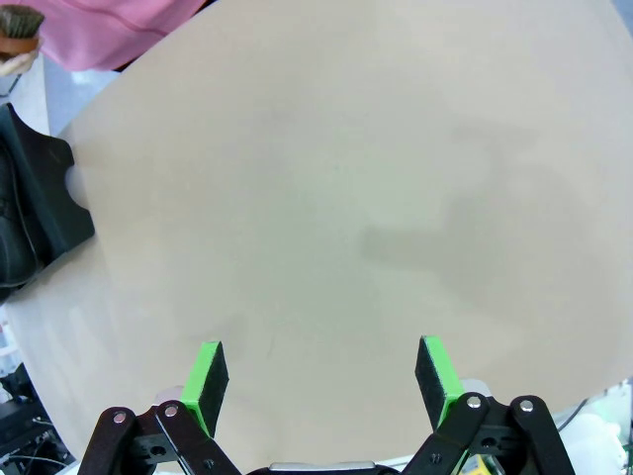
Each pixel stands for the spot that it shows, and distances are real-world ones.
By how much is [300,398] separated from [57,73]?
238.1 centimetres

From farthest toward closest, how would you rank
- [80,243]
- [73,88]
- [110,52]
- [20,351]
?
[73,88] → [20,351] → [110,52] → [80,243]

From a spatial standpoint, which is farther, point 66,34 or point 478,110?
point 66,34

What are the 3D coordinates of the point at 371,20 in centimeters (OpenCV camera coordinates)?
(5.6, -22.9, 31.6)

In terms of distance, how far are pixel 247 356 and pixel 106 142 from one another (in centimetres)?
35.1

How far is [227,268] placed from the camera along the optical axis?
399 mm

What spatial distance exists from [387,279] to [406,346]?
0.243 feet

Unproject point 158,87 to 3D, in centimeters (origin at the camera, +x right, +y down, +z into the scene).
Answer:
(-20.1, -19.9, 39.7)

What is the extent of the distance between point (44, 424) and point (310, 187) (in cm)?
295.3

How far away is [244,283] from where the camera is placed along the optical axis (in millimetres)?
395

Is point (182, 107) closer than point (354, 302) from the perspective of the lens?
No

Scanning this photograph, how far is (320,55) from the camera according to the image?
336 mm

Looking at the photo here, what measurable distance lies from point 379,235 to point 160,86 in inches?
12.79

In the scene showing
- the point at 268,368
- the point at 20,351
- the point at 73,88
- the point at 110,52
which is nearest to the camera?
the point at 268,368

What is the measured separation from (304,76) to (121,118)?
265 mm

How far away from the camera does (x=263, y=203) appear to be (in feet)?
1.234

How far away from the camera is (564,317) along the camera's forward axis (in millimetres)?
300

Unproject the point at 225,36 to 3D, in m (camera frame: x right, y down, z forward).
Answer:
(-0.107, -0.244, 0.363)

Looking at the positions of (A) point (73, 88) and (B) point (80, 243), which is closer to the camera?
(B) point (80, 243)

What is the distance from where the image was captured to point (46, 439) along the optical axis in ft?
6.721

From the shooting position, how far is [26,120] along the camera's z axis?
177.8 centimetres

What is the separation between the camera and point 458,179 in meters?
0.317

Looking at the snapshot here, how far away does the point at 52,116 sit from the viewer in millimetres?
1680
